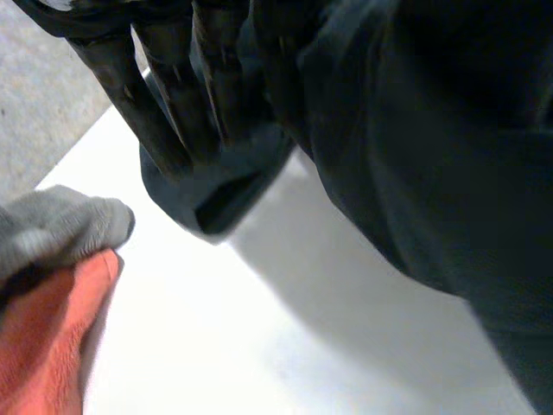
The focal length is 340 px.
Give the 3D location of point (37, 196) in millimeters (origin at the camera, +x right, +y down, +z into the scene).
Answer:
(-256, -15, 360)

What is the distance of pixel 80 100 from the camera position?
1.822 ft

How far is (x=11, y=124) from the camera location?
1.694ft

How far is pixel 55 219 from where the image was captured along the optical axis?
265 mm

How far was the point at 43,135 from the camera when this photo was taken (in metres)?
0.545

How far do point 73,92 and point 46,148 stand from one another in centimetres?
10.2

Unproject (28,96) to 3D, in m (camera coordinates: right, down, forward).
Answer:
(-0.380, -0.175, 0.514)

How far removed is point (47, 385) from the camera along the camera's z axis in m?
0.210

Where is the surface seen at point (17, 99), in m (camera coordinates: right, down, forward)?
(-0.393, -0.167, 0.509)

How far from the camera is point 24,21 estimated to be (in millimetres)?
480

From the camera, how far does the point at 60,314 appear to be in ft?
0.809

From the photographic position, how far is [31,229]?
259mm

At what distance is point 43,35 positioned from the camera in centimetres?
49.7
